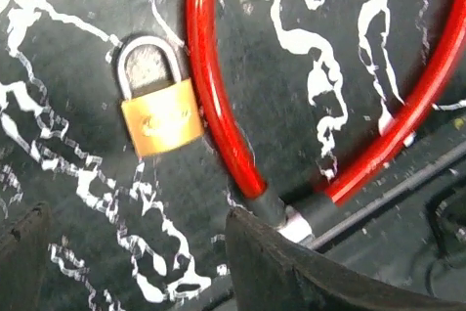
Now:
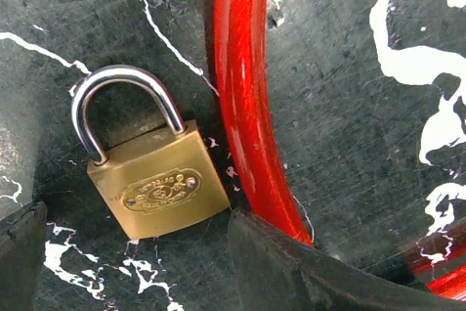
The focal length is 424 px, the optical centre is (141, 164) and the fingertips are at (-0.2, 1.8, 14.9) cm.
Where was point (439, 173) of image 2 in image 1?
[321, 110]
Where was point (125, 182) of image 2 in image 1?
[143, 114]
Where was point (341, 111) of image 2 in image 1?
[262, 69]
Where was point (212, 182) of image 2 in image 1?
[194, 115]
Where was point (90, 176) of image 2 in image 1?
[119, 109]
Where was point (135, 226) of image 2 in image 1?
[146, 146]
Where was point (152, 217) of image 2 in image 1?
[158, 139]
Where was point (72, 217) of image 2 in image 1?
[101, 148]
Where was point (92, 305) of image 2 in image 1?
[108, 228]
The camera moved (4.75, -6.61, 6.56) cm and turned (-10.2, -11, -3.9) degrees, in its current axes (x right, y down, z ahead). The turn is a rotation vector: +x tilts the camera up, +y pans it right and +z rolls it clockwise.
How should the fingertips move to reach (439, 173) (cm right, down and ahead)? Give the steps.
In image 1: (321, 110)
Lens distortion: small
Without the rotation = (321, 110) rotated by (10.2, 11, 3.9) degrees = (444, 37)
Disparity in y = 37 - 173 = -136 px
Pixels from centre = 37 - 164 = -127 px
Depth = (focal length · move down - pixels from centre · move ahead) / disparity = (424 · (-6.61) - (-127) · 6.56) / (-136) = (-2802.64 - (-833.12)) / (-136) = -1969.52 / (-136) = 14.5 cm
Right of the camera = (x - centre x) · depth / focal length = (439 - 141) · 14.5 / 424 = 10.2 cm
Down from the camera = (y - centre y) · depth / focal length = (173 - 164) · 14.5 / 424 = 0.3 cm
From the fingertips = (right, down, depth) - fingertips = (10.2, 0.3, 14.5) - (-0.2, 1.8, 14.9) = (10.4, -1.5, -0.4) cm
Between the fingers? no
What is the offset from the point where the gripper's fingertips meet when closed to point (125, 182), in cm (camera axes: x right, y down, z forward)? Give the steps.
In image 1: (143, 114)
Lens distortion: small
Without the rotation = (143, 114) rotated by (10.2, 11, 3.9) degrees = (234, 36)
Disparity in y = 36 - 182 = -146 px
Pixels from centre = 36 - 164 = -128 px
Depth = (focal length · move down - pixels from centre · move ahead) / disparity = (424 · (-6.61) - (-128) · 6.56) / (-146) = (-2802.64 - (-839.68)) / (-146) = -1962.96 / (-146) = 13.4 cm
Right of the camera = (x - centre x) · depth / focal length = (125 - 141) · 13.4 / 424 = -0.5 cm
Down from the camera = (y - centre y) · depth / focal length = (182 - 164) · 13.4 / 424 = 0.6 cm
From the fingertips = (right, down, depth) - fingertips = (-0.5, 0.6, 13.4) - (-0.2, 1.8, 14.9) = (-0.3, -1.2, -1.5) cm
Between the fingers? no
